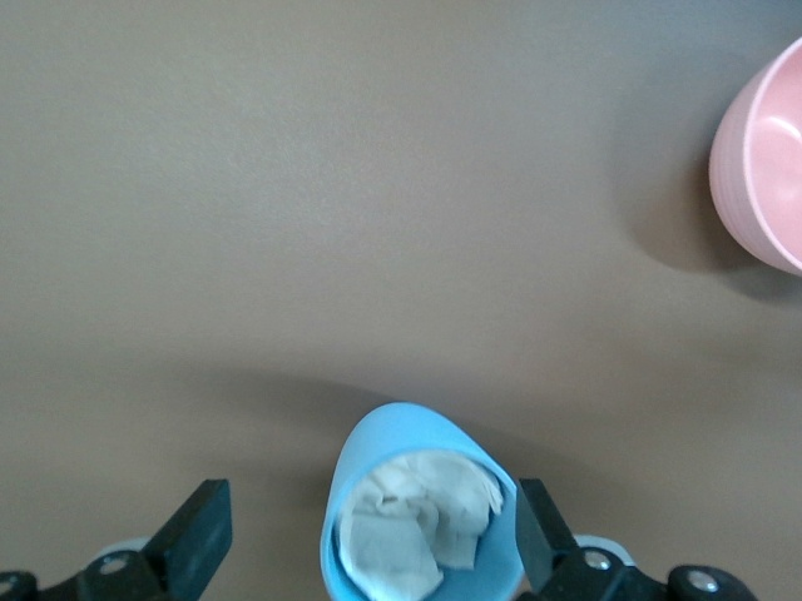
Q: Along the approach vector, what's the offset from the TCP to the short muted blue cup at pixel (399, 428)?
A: about 0.058 metres
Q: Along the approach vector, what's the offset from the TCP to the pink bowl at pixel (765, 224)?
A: about 0.083 metres
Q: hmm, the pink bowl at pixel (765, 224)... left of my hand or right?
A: right
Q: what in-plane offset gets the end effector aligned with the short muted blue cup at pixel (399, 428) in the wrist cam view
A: right: 0.008 metres, up: 0.001 metres
